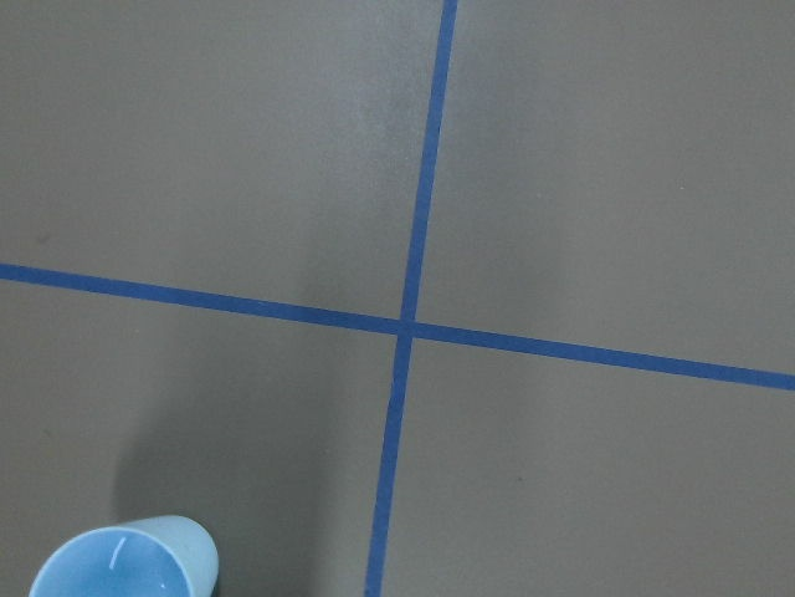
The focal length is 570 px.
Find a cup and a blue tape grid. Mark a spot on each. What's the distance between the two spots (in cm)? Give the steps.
Cup: pixel (167, 547), depth: about 28.3 cm
Blue tape grid: pixel (406, 328), depth: about 37.8 cm
Offset in the image plane: about 15.8 cm
Depth offset = 37.8 - 28.3 = 9.5 cm
Distance = sqrt(offset in the image plane^2 + depth offset^2) = sqrt(15.8^2 + 9.5^2) = 18.4 cm
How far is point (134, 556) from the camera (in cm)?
34.1
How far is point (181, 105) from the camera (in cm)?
39.5
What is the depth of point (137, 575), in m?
0.340
